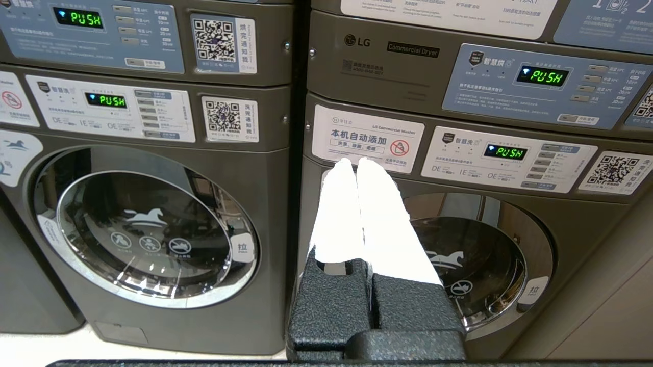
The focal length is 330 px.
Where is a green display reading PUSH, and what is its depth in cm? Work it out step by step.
Location: (98, 100)
Opposite edges: (86, 98), (125, 102)
Apparent span = √((125 − 86)² + (102 − 98)²) = 39 px
Actual span ≈ 7.1 cm
Depth = focal length × actual span / apparent span = 330 × 7.1 / 39 = 60.1 cm
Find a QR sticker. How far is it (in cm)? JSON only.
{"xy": [618, 174], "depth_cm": 62.6}
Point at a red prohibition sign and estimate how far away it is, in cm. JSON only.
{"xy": [400, 147], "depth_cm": 61.3}
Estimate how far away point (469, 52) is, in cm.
50.1
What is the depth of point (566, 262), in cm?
80.1
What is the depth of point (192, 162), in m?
0.686
